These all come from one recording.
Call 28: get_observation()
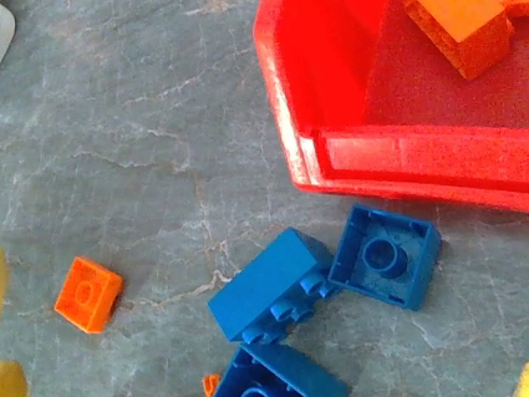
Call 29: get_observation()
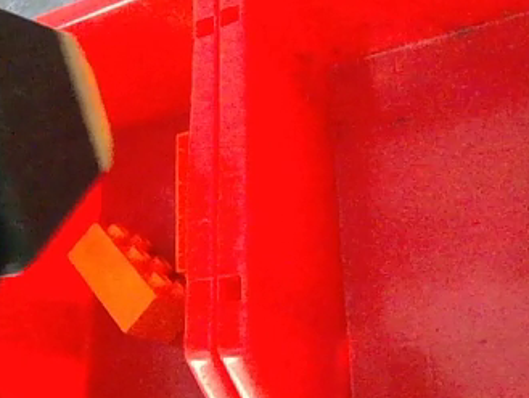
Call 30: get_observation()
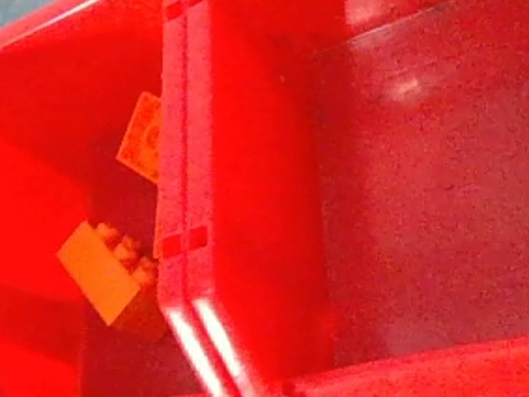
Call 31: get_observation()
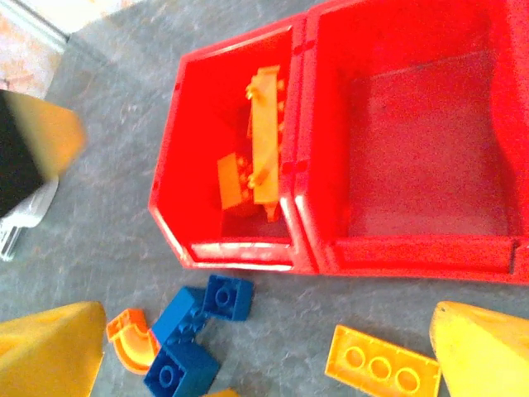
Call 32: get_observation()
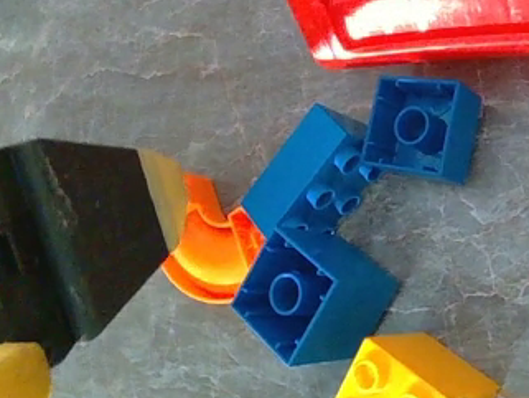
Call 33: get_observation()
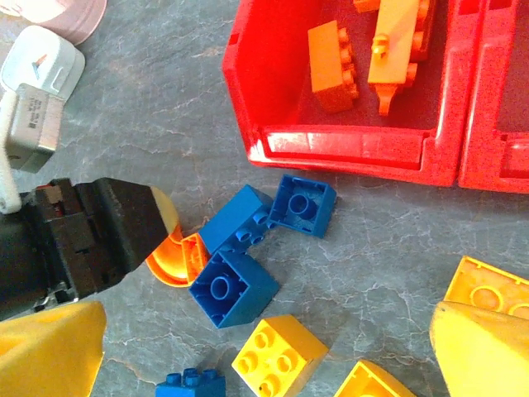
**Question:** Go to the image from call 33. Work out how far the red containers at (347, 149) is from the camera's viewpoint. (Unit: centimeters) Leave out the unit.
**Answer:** 17.5

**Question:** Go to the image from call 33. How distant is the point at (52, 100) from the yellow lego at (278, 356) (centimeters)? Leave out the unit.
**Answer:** 20.5

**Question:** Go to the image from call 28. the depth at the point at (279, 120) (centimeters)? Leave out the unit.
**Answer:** 17.9

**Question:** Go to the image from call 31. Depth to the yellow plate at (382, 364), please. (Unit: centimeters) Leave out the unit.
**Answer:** 19.7

